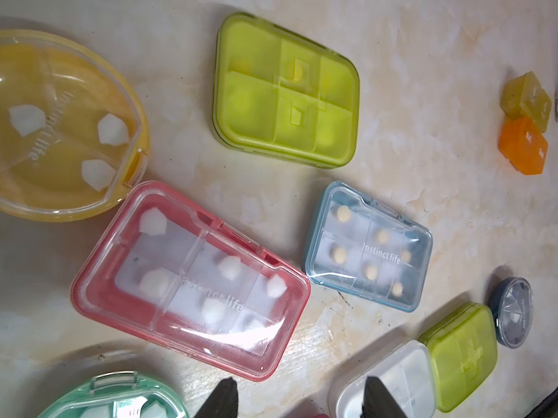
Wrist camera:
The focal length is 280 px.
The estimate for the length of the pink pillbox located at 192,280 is 11.5 cm.
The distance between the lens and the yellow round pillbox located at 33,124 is 12.4 cm.
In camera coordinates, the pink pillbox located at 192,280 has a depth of 14.9 cm.
